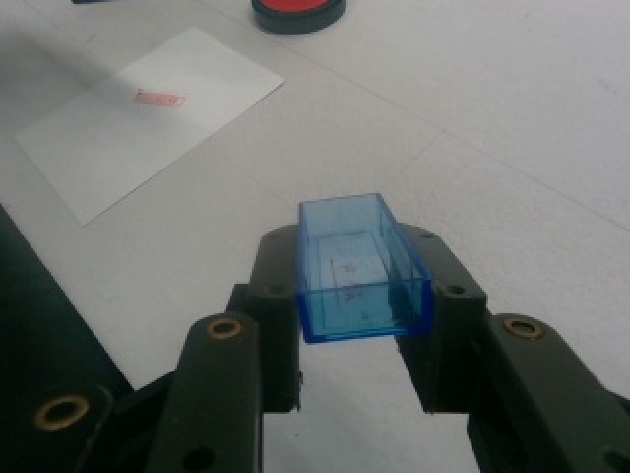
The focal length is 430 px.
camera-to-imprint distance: 278 mm
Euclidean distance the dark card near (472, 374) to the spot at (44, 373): no dark card visible
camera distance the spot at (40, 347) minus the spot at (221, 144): -51 mm
